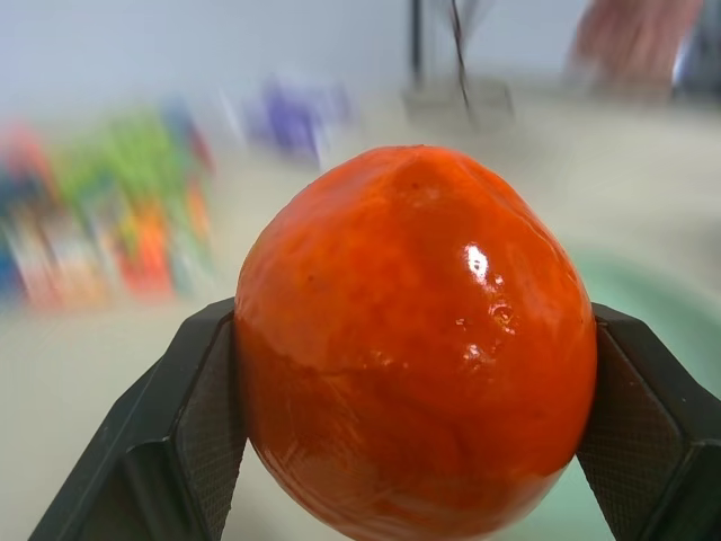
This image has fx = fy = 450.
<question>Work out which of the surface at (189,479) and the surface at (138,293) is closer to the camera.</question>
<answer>the surface at (189,479)</answer>
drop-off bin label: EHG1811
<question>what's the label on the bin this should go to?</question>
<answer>EHG1811</answer>
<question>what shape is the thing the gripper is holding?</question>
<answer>it's roundish, pretty much like a ball.</answer>
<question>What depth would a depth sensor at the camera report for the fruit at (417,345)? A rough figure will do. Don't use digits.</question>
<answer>six centimetres</answer>
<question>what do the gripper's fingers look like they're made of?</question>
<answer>they look like dark plastic or rubber.</answer>
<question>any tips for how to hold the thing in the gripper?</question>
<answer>grip it gently, don't squeeze hard</answer>
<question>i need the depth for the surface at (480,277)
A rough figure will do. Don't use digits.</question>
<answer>six centimetres</answer>
